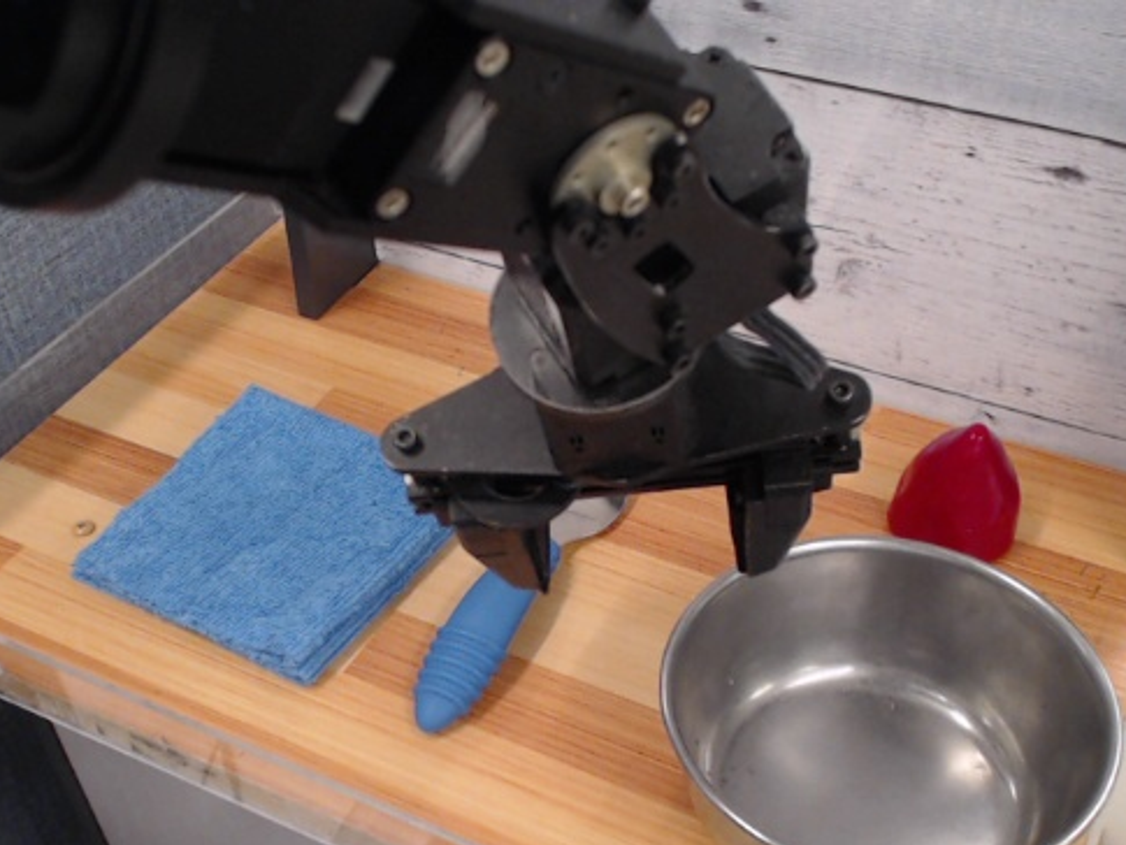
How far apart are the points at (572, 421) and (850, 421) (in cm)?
6.8
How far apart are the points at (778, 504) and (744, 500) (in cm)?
0.9
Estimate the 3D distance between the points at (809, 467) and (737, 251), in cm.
9.4
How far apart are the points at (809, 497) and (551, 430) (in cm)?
6.4
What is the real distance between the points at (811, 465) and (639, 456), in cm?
4.1
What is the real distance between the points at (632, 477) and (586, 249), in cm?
10.2
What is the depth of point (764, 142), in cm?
22.2
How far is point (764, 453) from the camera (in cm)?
30.3
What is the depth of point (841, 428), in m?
0.290
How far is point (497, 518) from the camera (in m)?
0.309
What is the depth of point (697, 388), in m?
0.296
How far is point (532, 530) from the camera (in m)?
0.337
